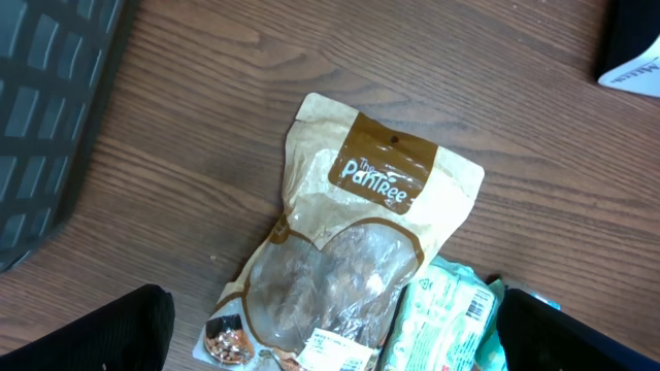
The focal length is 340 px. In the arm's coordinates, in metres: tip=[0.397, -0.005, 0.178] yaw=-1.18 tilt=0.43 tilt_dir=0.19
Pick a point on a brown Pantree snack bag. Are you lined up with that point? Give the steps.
Brown Pantree snack bag: pixel (378, 189)
Where the gripper would land: (310, 225)
Gap right in the picture: about 0.052 m
Gap up in the picture: about 0.026 m
Picture right, in the arm's axes = (cos(yaw), sin(yaw)) = (cos(-1.18), sin(-1.18)) = (0.381, -0.925)
Picture up, in the arm's axes = (-sin(yaw), cos(yaw)) = (0.925, 0.381)
Move = gap right * picture right + gap up * picture up = 0.052 * (0.381, -0.925) + 0.026 * (0.925, 0.381) = (0.044, -0.038) m
Goal = tip + move = (0.397, -0.005) + (0.044, -0.038) = (0.441, -0.043) m
Length of the move = sqrt(0.044^2 + (-0.038)^2) = 0.058 m
Lined up (within 0.02 m)? 0.058 >= 0.02, so no
